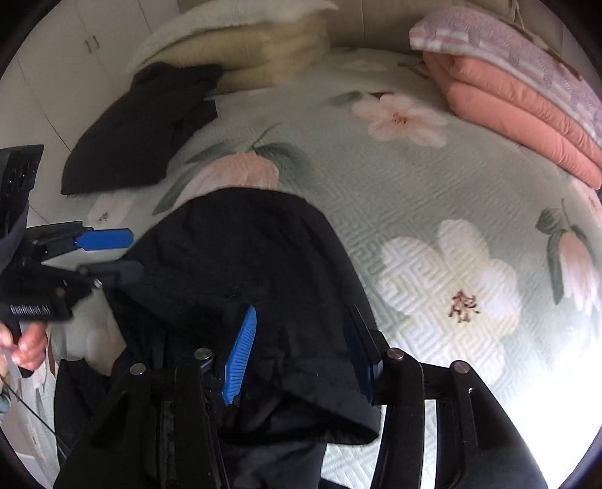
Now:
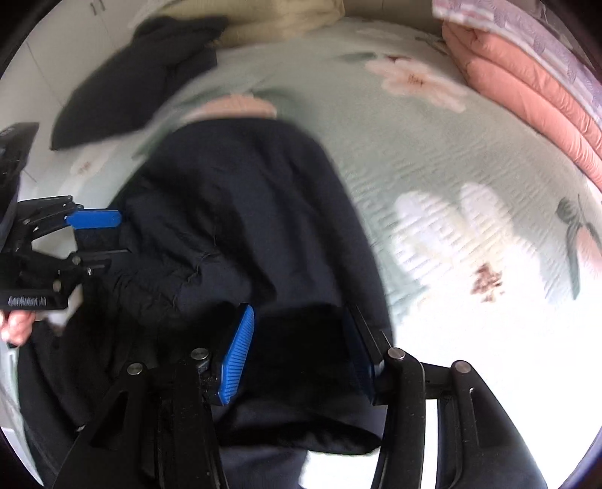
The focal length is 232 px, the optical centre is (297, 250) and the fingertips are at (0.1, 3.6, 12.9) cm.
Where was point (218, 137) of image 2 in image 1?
[228, 201]
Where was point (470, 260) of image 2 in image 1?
[446, 291]
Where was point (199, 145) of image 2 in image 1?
[212, 207]
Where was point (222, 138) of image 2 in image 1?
[233, 201]
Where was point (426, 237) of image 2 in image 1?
[407, 277]
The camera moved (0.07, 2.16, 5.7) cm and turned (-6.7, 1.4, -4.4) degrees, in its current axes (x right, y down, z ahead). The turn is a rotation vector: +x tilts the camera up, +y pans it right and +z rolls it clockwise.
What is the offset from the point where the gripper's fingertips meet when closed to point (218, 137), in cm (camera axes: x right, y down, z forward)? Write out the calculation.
In image 1: (228, 201)
Lens distortion: too large to triangulate
Depth ≈ 16.5 cm
Right of the camera ≈ -6.5 cm
Down from the camera ≈ -9.2 cm
Offset = (right, down, depth) − fingertips = (-6.5, -9.2, 16.5) − (0.1, 3.6, 12.9) = (-6.6, -12.8, 3.6) cm
Between the fingers? no
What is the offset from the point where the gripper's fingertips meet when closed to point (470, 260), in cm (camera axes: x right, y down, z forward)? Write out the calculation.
In image 1: (446, 291)
Lens distortion: too large to triangulate
Depth ≈ 16.3 cm
Right of the camera ≈ 15.3 cm
Down from the camera ≈ 0.9 cm
Offset = (right, down, depth) − fingertips = (15.3, 0.9, 16.3) − (0.1, 3.6, 12.9) = (15.2, -2.7, 3.4) cm
Between the fingers? no
